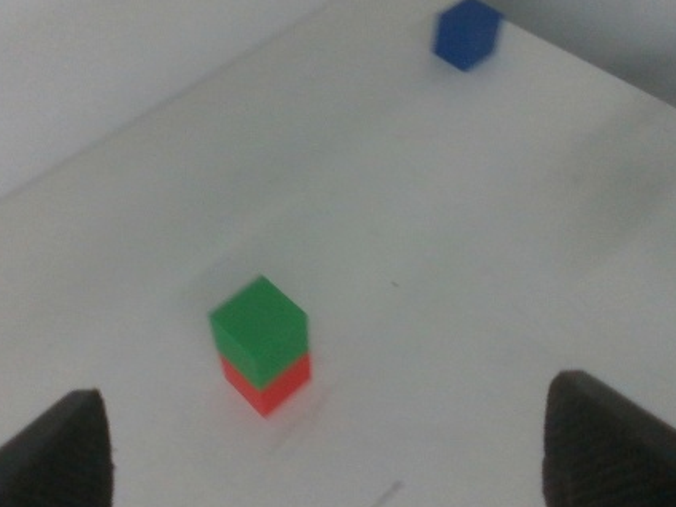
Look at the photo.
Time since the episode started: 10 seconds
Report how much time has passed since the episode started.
10 seconds
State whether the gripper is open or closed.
The gripper is open.
How far into the scene is the surface at x=101, y=243, counting from the camera in cm? Roughly is fine. Number only.
69
Quick one: depth of the surface at x=643, y=475 in cm? Roughly is fine. Number only.
9
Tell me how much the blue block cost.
I can't tell the blue block's price from a photo.
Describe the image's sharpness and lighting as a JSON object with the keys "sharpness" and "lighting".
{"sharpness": "slightly blurry", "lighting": "dim"}
